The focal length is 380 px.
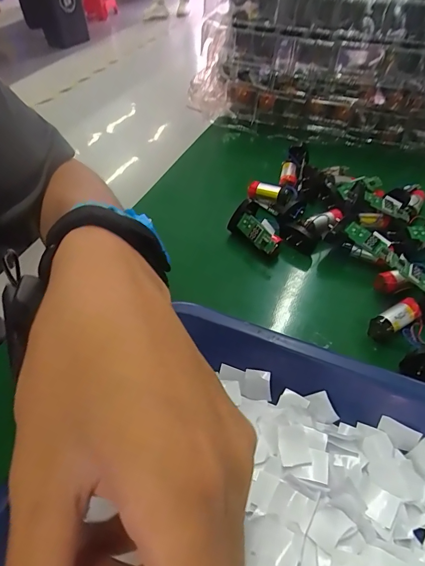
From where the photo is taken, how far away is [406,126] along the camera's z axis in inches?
15.28

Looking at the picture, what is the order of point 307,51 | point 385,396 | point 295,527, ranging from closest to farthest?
point 295,527
point 385,396
point 307,51

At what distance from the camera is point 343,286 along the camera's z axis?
0.324 metres

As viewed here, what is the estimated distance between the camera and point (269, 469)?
0.612 ft

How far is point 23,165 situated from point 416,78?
1.151ft

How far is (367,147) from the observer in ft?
1.318

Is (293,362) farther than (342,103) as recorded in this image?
No

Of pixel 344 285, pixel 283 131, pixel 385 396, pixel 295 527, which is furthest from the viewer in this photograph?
pixel 283 131

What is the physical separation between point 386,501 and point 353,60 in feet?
1.192

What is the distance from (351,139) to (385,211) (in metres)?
0.141

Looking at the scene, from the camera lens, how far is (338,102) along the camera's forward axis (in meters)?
0.394

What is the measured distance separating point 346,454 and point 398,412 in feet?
0.116

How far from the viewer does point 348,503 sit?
6.71 inches

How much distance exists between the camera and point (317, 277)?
34.0 cm

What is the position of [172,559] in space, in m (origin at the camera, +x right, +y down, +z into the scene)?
(-0.009, 0.061, 0.084)

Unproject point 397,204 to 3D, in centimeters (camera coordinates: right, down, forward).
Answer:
(15.4, -6.6, 31.6)

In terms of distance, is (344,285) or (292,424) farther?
(344,285)

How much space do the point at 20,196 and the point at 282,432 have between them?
22.0 cm

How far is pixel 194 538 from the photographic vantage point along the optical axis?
0.085 meters

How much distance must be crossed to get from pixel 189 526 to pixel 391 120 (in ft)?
1.343

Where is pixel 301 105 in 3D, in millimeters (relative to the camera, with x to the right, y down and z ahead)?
(94, -189, 404)

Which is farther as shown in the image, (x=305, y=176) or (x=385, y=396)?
(x=305, y=176)

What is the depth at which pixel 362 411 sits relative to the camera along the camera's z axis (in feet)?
0.672
